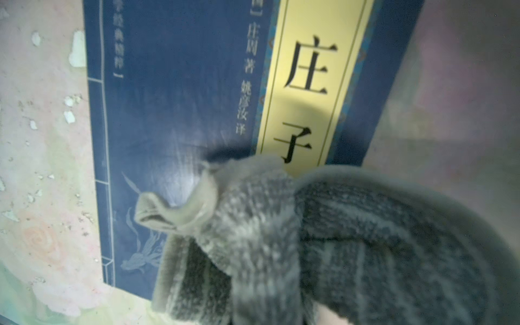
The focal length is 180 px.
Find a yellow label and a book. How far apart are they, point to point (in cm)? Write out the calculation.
Yellow label: at (320, 28), depth ≈ 6.8 cm
Book: at (217, 80), depth ≈ 7.9 cm
Offset across the image ≈ 4.3 cm
Depth offset = 7.9 − 6.8 = 1.1 cm
Distance = √(offset across the image² + depth offset²) = √(4.3² + 1.1²) = 4.4 cm
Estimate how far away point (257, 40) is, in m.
0.072
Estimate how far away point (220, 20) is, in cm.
7.3
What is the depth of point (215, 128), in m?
0.085
